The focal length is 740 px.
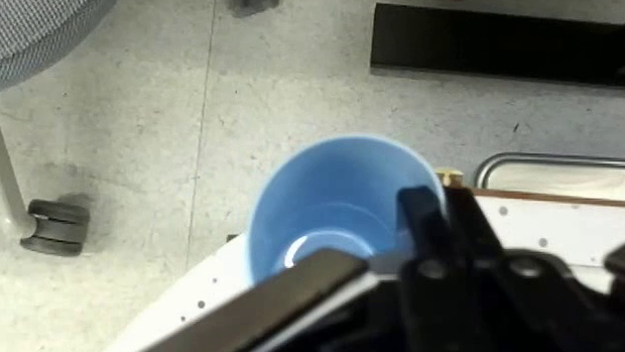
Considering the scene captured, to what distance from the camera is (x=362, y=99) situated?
82.8cm

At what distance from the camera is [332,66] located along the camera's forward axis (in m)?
0.833

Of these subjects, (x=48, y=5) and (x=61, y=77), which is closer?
(x=48, y=5)

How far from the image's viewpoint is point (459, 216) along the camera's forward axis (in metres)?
0.146

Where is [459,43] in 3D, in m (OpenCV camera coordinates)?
(0.165, -0.149, 0.826)

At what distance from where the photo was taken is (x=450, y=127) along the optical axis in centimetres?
82.4

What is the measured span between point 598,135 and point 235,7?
0.434m

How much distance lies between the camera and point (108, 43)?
83.1 centimetres

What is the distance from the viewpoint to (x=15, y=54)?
382 millimetres

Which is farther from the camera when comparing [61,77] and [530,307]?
[61,77]

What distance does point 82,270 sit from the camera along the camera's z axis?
797 millimetres

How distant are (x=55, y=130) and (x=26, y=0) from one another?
463 millimetres

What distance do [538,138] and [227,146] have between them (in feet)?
1.139

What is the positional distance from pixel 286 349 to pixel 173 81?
753 mm

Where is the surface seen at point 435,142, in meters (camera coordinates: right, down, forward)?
(0.138, -0.037, 0.822)

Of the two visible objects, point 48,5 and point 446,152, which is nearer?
point 48,5

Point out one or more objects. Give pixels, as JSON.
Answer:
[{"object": "blue cup", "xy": [322, 197]}]

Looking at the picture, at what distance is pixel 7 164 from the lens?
0.688 meters
